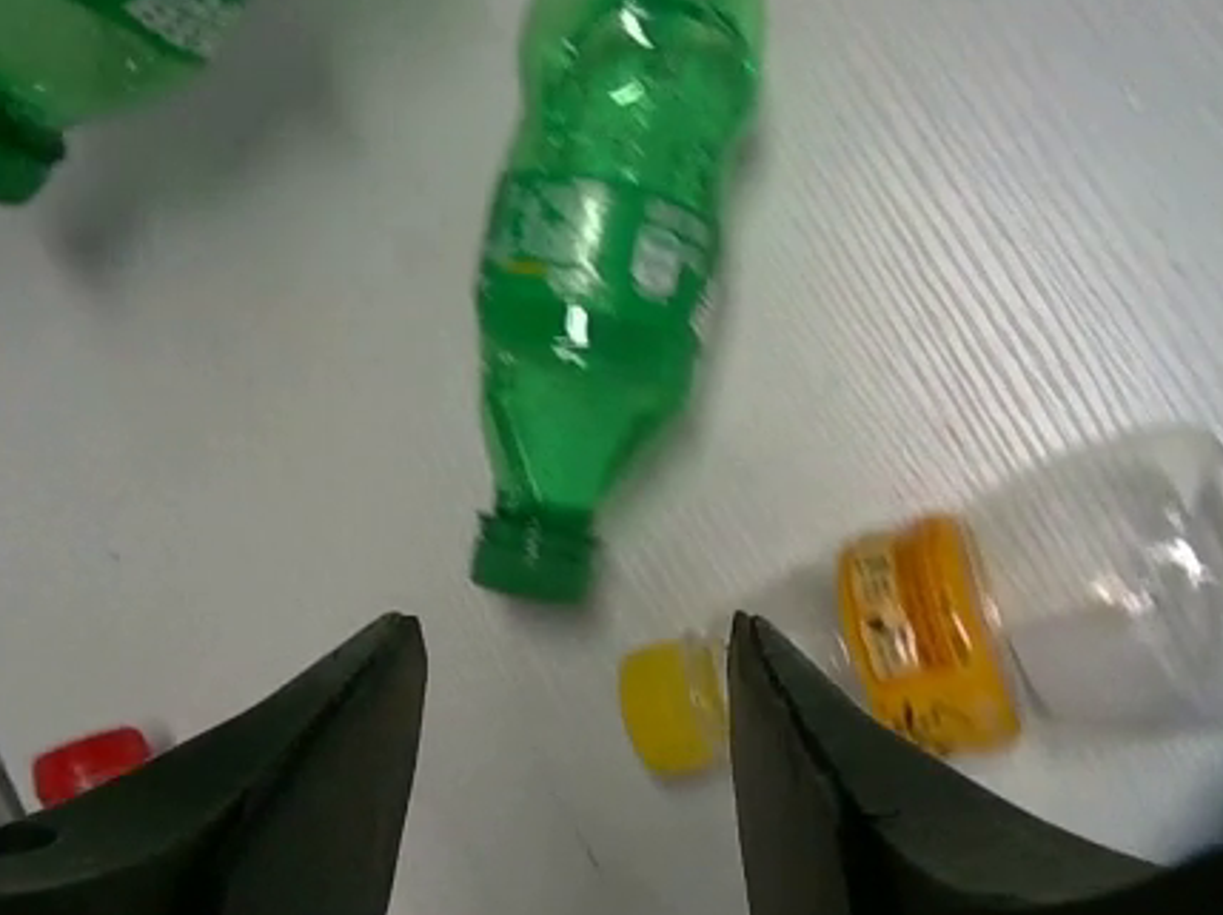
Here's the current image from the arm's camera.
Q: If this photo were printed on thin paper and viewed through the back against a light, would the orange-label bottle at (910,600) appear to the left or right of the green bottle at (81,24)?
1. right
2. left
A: 2
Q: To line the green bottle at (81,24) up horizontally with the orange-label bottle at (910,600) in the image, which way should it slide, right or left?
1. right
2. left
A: 1
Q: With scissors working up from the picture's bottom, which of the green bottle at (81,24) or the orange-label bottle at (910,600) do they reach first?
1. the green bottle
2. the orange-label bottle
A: 2
